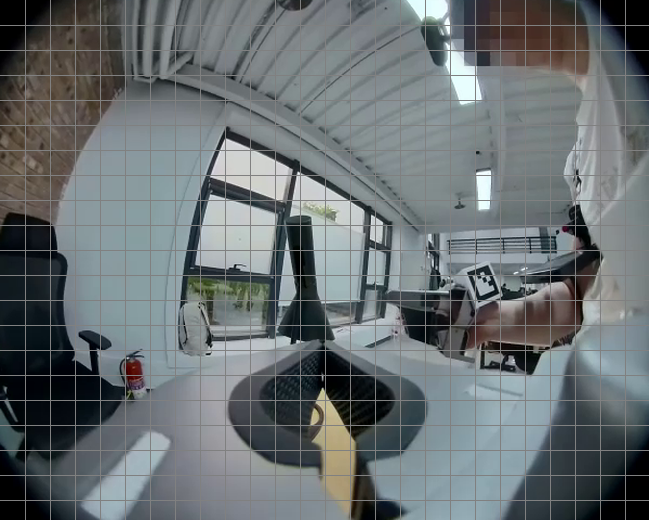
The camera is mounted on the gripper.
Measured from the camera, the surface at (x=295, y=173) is 1.91 metres away.
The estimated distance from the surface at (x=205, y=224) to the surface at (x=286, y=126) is 1.32 metres.
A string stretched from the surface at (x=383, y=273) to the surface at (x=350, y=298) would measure 1.16 metres.
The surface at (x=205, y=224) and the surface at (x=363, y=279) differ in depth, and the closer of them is the surface at (x=205, y=224).
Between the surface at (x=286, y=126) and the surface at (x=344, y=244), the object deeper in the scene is the surface at (x=344, y=244).
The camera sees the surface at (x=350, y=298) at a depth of 2.72 metres.
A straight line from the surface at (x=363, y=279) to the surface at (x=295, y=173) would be 2.05 metres long.
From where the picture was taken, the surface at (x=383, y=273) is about 3.44 metres away.
